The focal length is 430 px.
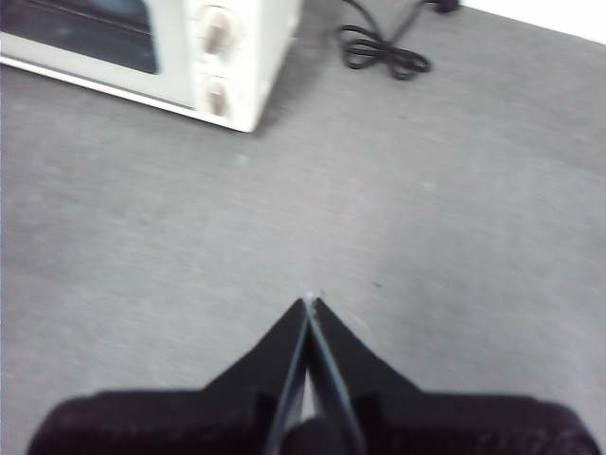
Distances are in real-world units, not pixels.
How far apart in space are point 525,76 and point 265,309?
53.9 centimetres

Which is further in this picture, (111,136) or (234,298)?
(111,136)

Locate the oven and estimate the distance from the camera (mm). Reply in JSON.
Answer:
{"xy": [257, 57], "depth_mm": 391}

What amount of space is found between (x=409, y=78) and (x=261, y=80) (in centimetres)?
25.4

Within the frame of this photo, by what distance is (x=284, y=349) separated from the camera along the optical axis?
95 mm

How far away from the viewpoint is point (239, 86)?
0.422m

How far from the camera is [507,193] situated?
0.536 metres

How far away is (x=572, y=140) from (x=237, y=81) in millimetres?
476

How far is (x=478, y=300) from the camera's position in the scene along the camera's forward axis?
1.502 ft

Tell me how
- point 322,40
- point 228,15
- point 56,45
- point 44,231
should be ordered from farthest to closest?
point 322,40 → point 56,45 → point 44,231 → point 228,15

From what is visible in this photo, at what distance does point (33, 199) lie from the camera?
427 mm

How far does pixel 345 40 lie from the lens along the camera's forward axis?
60.6 centimetres

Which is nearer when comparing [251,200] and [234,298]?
[234,298]

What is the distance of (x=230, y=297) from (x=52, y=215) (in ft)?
0.636

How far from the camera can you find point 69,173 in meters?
0.447

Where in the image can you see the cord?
(379, 49)

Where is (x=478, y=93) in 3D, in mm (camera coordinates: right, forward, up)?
(242, 617, 191)

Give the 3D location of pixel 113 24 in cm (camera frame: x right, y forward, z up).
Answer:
(-18.3, 39.8, 18.8)

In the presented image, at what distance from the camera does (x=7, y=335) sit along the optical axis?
36.5 centimetres
